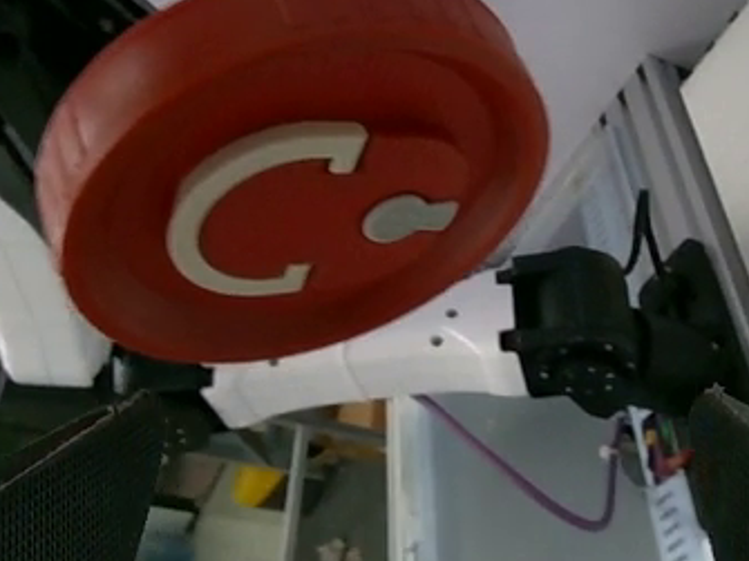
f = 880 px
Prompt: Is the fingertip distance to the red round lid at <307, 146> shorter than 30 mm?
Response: No

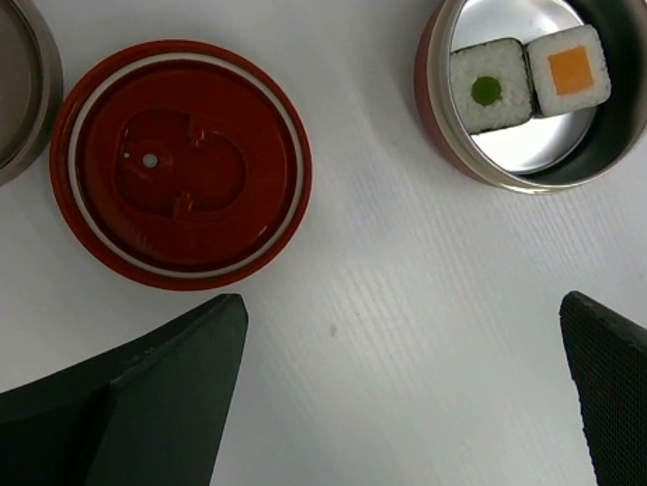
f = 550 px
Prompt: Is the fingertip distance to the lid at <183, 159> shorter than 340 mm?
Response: Yes

